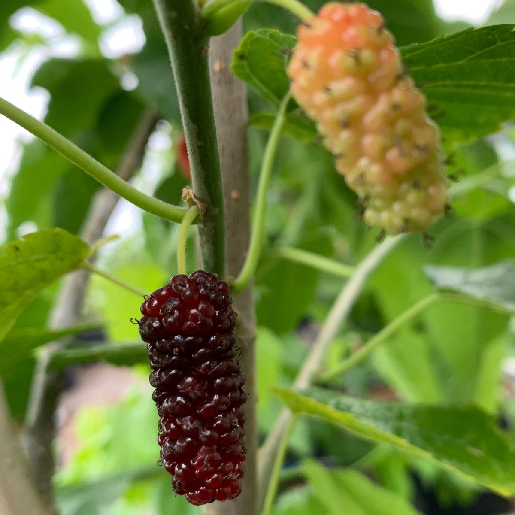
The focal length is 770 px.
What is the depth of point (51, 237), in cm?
10.9
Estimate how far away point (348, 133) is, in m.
0.09
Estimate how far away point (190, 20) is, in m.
0.10
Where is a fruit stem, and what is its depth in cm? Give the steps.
Location: (262, 200)
Opposite edges: (238, 291), (286, 93)
Size in pixels = √((286 - 238)² + (291 - 93)²) = 204 px
True size ≈ 3.0 cm
Distance = focal length · true size / size in pixels = 770 · 3.0 / 204 = 11.3 cm
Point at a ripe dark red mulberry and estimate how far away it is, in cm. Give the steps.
Location: (196, 386)
Opposite edges: (186, 276), (210, 501)
Size in pixels = √((210 - 186)² + (501 - 276)²) = 226 px
True size ≈ 2.9 cm
Distance = focal length · true size / size in pixels = 770 · 2.9 / 226 = 9.9 cm
